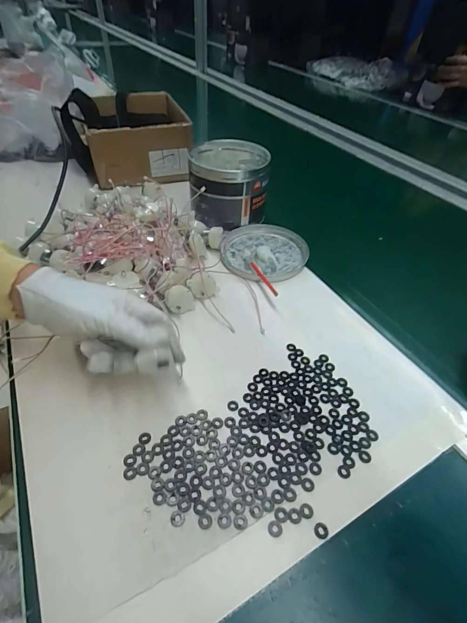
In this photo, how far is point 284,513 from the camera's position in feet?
0.831

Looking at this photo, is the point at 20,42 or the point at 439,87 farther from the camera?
the point at 20,42

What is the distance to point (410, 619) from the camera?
21.3 cm

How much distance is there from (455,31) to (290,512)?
145.3 centimetres

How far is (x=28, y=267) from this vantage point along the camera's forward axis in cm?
29.7

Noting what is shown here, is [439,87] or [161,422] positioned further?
[439,87]

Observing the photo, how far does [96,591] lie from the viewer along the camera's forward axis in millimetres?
216

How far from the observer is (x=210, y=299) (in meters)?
0.418

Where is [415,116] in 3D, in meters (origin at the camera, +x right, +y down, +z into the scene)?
(0.680, -0.730, 1.221)

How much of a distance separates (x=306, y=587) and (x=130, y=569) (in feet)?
0.398

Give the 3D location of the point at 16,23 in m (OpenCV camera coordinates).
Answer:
(-0.899, -1.193, 1.356)

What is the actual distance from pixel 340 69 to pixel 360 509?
1.745m

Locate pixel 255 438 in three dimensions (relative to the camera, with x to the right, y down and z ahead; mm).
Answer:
(20, 114, 294)

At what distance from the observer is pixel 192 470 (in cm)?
27.4

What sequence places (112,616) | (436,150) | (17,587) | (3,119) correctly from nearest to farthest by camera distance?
(112,616) < (17,587) < (3,119) < (436,150)

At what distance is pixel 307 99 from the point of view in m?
1.637

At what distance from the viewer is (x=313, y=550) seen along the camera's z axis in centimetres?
23.8

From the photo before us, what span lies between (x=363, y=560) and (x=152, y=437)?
18.7 cm

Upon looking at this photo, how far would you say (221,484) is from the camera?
0.872ft

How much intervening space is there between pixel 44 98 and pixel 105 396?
0.604 meters

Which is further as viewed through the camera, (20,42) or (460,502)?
(20,42)

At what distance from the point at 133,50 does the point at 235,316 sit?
2.083 m

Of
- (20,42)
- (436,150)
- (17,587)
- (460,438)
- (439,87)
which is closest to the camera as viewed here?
(17,587)
